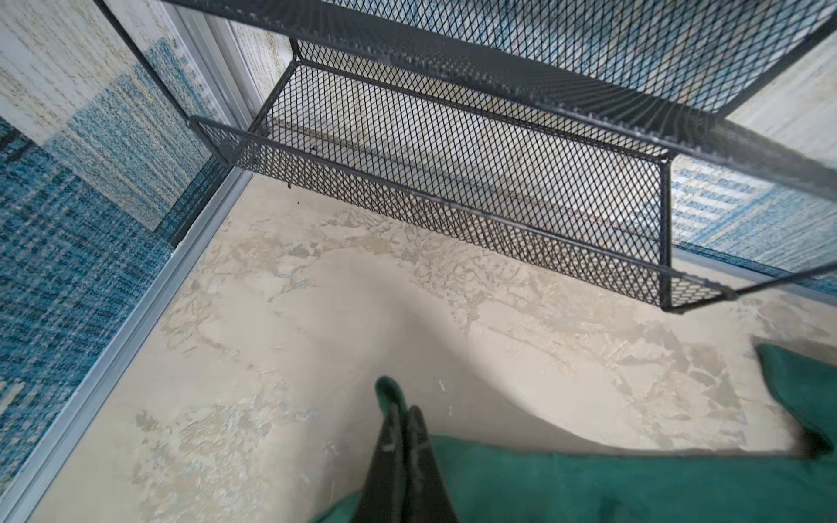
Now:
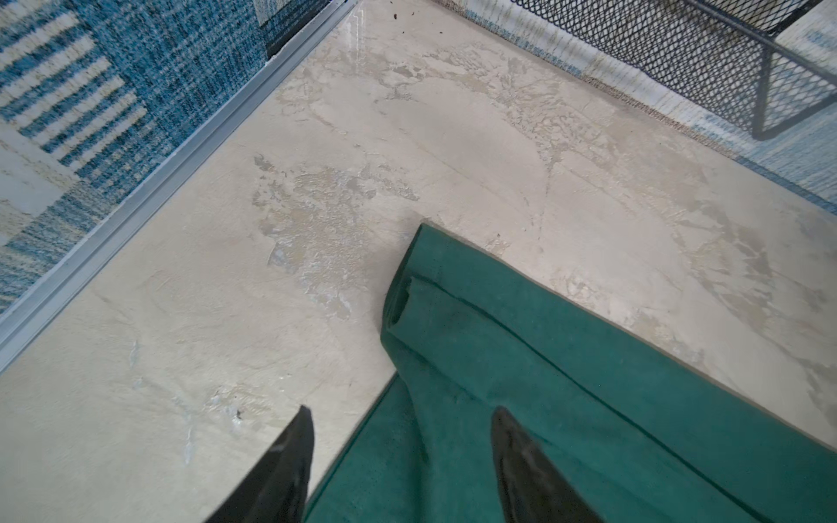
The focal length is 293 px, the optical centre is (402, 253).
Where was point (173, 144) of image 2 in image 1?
[72, 385]
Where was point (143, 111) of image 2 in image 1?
[19, 386]
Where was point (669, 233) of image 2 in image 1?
[611, 381]
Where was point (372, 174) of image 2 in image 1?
[267, 401]
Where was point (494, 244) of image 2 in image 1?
hidden
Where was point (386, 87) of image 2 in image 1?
[281, 278]
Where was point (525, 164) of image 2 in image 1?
[438, 335]
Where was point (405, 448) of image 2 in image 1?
out of view
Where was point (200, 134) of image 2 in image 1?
[102, 363]
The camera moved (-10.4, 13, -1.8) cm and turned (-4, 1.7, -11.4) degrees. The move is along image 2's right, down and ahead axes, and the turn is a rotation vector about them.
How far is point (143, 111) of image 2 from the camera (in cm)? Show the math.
Same point in image 1: (19, 386)
Lens distortion: small, but non-square pixels can throw off triangulation
Estimated depth ≈ 24.1 cm
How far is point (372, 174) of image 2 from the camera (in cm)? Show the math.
Same point in image 1: (267, 401)
Lens distortion: small, but non-square pixels can throw off triangulation
Estimated depth ≈ 24.8 cm
